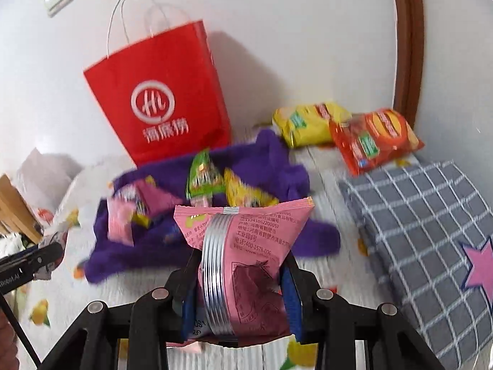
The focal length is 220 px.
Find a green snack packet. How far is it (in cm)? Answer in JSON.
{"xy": [205, 179], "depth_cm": 36.3}
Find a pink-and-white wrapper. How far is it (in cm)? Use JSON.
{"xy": [260, 235], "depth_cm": 9.5}
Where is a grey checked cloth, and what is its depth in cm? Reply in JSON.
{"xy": [414, 214], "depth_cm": 24.2}
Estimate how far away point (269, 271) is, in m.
0.090
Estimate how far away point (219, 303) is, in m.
0.078
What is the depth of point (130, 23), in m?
0.313
